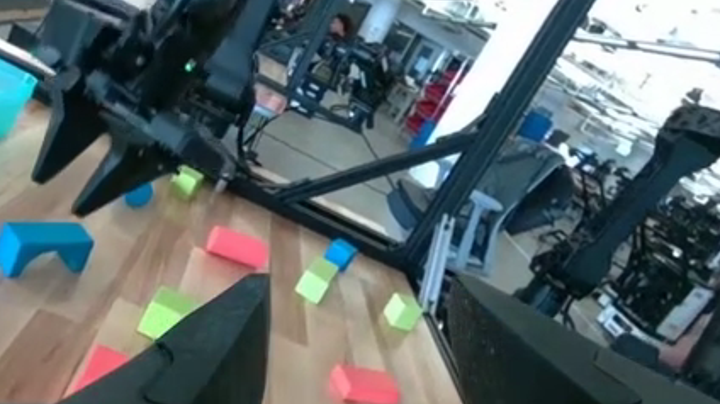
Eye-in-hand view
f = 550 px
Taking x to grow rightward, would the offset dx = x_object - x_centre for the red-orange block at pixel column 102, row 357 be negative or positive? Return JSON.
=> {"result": "negative"}
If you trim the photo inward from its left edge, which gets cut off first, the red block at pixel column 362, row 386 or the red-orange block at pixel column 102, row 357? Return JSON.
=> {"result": "the red-orange block"}
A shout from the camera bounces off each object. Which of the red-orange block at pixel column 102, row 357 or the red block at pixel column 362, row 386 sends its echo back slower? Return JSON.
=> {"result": "the red block"}
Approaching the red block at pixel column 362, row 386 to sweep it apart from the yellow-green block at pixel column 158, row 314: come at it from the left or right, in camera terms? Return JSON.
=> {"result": "left"}
